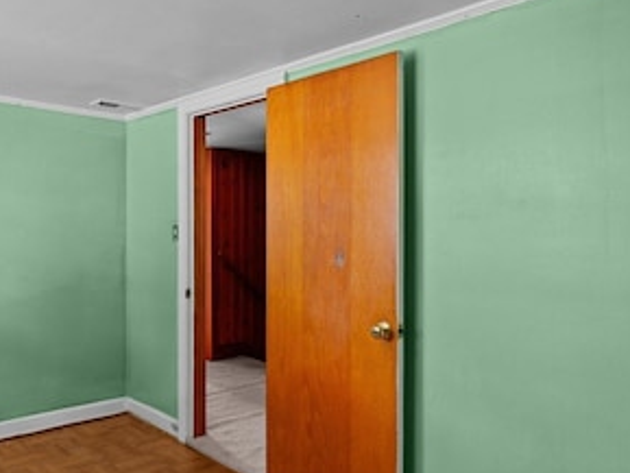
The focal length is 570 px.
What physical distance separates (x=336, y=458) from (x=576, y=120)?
5.56 feet

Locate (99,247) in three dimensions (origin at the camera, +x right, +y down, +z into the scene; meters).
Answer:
(-1.58, 0.08, 3.92)

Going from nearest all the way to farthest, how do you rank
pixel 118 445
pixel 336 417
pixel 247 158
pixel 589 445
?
pixel 589 445 < pixel 336 417 < pixel 118 445 < pixel 247 158

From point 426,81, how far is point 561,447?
4.80 feet

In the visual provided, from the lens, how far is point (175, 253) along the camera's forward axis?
12.1ft

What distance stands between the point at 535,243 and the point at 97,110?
2.97 m

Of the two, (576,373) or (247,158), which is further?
(247,158)

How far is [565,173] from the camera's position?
84.2 inches

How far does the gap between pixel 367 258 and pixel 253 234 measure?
3696 mm

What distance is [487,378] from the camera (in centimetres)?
232

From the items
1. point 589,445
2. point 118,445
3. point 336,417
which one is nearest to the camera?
point 589,445

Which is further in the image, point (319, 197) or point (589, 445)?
point (319, 197)

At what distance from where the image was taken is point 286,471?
9.41 ft

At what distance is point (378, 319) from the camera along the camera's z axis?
2.48 metres

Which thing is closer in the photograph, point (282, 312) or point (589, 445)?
point (589, 445)

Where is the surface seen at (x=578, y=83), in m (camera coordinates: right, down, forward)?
(0.86, -0.52, 2.10)

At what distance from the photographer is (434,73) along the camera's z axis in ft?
8.01

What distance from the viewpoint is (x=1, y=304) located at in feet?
11.1

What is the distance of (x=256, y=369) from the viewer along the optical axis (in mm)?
5588

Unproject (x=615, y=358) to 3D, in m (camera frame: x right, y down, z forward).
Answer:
(0.94, 0.40, 2.04)

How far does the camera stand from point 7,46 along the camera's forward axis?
97.2 inches

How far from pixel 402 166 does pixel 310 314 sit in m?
0.83

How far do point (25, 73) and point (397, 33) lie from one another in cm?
197
